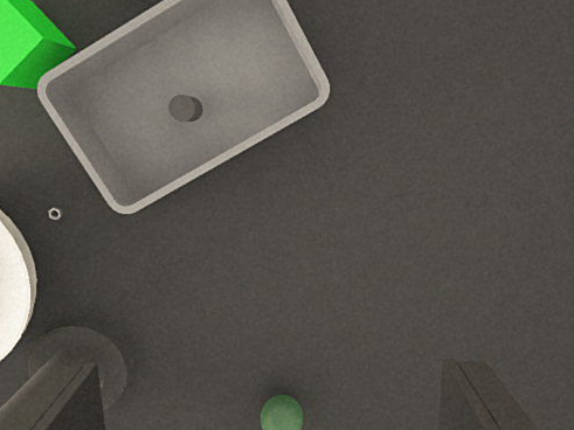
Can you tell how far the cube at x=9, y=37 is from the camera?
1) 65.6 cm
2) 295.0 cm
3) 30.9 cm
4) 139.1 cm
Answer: 3
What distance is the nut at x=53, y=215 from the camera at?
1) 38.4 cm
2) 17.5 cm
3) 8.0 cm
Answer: 1
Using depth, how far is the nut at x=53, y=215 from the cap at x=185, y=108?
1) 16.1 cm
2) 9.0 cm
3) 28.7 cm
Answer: 1
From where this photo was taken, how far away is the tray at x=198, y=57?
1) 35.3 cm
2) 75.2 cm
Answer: 1
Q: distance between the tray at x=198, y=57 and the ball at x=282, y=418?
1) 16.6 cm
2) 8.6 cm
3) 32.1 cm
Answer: 3
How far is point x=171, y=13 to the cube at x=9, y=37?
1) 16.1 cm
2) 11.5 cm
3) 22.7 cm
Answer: 2
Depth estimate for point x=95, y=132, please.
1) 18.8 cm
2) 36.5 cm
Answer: 2
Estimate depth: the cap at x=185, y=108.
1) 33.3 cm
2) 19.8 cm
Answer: 1
